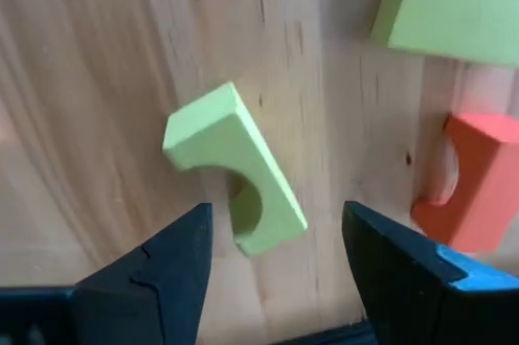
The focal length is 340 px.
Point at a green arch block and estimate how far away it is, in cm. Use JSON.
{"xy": [234, 167], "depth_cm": 11.9}
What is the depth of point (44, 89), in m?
0.12
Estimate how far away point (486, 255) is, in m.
0.22
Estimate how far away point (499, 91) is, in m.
0.16
